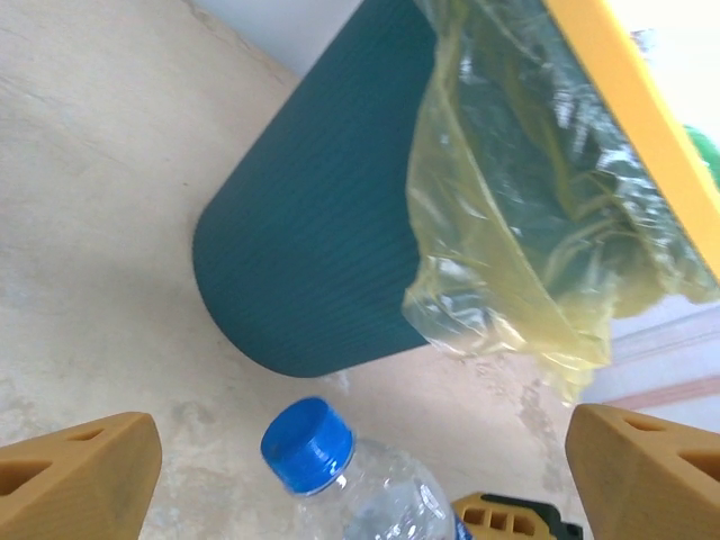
**How far up or down in the gripper frame must the TCP shift to be aligned with the bottle?**
That's 0.070 meters down, gripper frame.

**i need the depth for the bottle**
The bottle sits about 0.158 meters away.

